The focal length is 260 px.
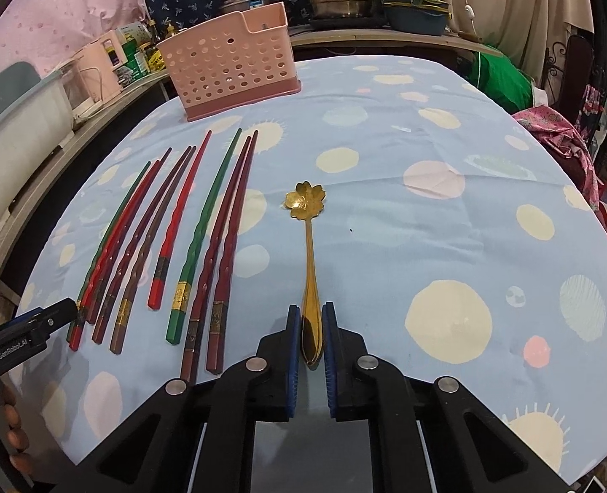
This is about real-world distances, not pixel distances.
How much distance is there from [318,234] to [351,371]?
9.9cm

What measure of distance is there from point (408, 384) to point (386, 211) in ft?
0.39

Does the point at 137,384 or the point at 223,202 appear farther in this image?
the point at 223,202

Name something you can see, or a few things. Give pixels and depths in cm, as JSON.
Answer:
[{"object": "pink perforated utensil holder", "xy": [230, 75], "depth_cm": 30.0}, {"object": "blue spotted tablecloth", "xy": [436, 261], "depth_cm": 13.4}, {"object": "gold spoon", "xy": [309, 298], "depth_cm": 13.2}]

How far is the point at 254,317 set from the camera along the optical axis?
0.14m

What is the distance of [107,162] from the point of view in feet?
1.16

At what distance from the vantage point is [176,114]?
405 millimetres

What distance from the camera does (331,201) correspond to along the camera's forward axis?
0.582 ft

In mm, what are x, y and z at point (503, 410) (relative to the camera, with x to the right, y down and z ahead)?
(94, 78, 77)

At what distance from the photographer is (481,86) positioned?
0.66 metres

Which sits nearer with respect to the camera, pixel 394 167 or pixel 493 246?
pixel 493 246

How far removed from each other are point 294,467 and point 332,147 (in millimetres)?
230

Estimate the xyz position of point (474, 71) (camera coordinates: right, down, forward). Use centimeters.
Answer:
(62.4, -65.3, 64.5)

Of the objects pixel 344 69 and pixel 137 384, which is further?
pixel 344 69

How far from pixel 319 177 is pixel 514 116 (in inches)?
37.57

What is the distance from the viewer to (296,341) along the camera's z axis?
3.66 inches

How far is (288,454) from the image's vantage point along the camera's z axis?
0.09 metres

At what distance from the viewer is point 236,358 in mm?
123
